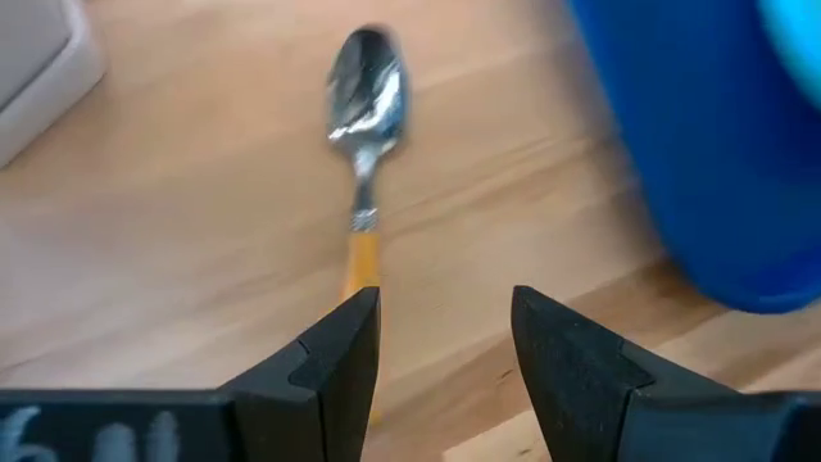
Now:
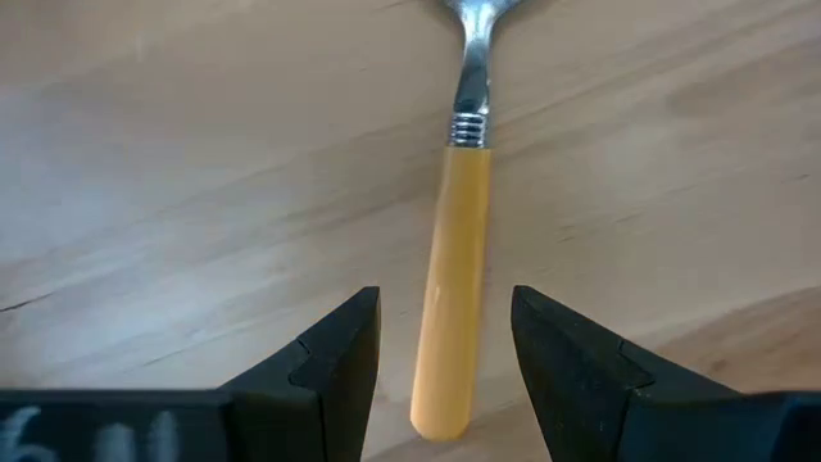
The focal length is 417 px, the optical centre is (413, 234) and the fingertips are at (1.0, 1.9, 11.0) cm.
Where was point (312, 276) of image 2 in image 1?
[255, 324]
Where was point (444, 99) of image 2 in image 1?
[342, 206]
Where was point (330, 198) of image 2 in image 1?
[269, 269]
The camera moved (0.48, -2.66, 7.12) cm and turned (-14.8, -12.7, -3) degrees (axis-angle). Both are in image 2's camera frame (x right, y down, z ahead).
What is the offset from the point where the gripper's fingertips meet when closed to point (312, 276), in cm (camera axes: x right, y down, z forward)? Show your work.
In image 1: (255, 324)
Lens distortion: small
Without the rotation = (255, 324) rotated by (14.8, 12.7, 3) degrees = (355, 207)
Shift in y = 207 - 276 = -69 px
Pixels from centre = 207 - 234 = -27 px
Depth = (focal length · move down - pixels from centre · move ahead) / shift = (417 · (-2.66) - (-27) · 7.12) / (-69) = (-1109.22 - (-192.24)) / (-69) = -916.98 / (-69) = 13.3 cm
Right of the camera = (x - centre x) · depth / focal length = (312 - 413) · 13.3 / 417 = -3.2 cm
Down from the camera = (y - centre y) · depth / focal length = (276 - 234) · 13.3 / 417 = 1.3 cm
Offset = (right, down, depth) - fingertips = (-3.2, 1.3, 13.3) - (1.0, 1.9, 11.0) = (-4.2, -0.6, 2.3) cm
Is that point where the fingertips would close? no
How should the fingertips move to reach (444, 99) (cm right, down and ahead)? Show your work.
In image 1: (342, 206)
Lens distortion: small
Without the rotation = (342, 206) rotated by (14.8, 12.7, 3) degrees = (439, 93)
Shift in y = 93 - 99 = -6 px, too small to triangulate
Depth ≈ 12.3 cm
Right of the camera = (x - centre x) · depth / focal length = (444 - 413) · 12.3 / 417 = 0.9 cm
Down from the camera = (y - centre y) · depth / focal length = (99 - 234) · 12.3 / 417 = -4.0 cm
Offset = (right, down, depth) - fingertips = (0.9, -4.0, 12.3) - (1.0, 1.9, 11.0) = (-0.1, -5.9, 1.3) cm
Is that point where the fingertips would close? no
